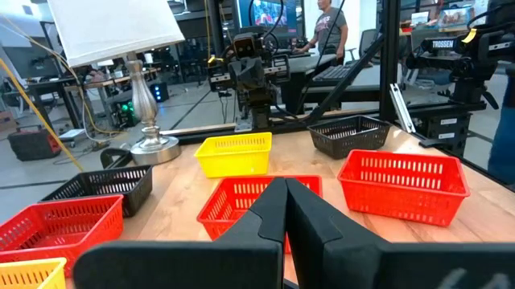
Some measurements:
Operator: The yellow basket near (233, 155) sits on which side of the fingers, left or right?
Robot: left
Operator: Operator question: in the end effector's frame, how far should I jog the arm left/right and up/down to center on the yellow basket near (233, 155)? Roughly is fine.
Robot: left by 6 cm and down by 13 cm
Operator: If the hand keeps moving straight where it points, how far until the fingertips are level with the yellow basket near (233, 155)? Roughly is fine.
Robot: around 37 cm
